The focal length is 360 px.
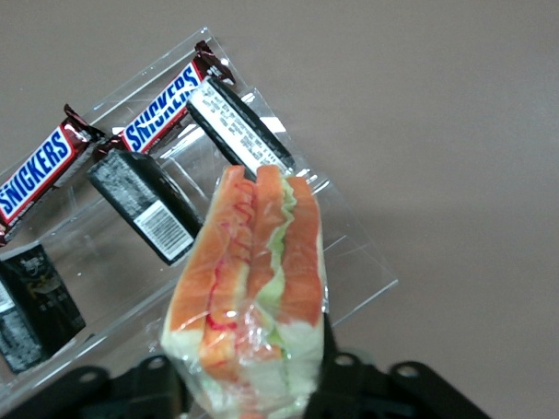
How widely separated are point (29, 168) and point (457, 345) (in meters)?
0.435

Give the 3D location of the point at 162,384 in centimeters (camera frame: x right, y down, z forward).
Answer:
(-3.3, 4.9, 10.0)

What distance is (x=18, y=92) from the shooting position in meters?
0.342

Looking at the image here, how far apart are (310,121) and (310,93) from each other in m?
0.027

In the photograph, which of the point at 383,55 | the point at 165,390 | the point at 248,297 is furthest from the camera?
the point at 383,55

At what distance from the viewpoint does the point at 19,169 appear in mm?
298

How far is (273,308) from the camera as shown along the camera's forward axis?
103mm

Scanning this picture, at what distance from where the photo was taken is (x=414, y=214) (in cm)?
35.2

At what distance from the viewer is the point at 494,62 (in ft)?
1.116

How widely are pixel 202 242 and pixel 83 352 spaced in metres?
0.308

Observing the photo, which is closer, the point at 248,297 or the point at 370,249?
the point at 248,297

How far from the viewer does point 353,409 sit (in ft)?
0.258

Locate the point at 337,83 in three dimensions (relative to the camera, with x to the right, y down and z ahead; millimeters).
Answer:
(56, -122, 341)

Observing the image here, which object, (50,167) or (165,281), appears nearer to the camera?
(50,167)

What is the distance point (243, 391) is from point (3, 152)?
37.0 centimetres

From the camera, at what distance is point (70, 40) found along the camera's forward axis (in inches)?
13.30

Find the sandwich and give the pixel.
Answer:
(252, 287)

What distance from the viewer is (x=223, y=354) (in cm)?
10.0
